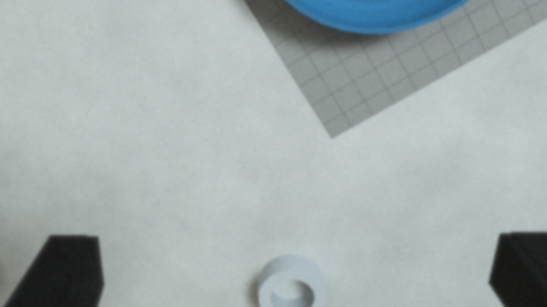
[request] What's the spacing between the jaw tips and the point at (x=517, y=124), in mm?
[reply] 342 millimetres
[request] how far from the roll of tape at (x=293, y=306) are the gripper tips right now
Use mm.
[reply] 360 millimetres
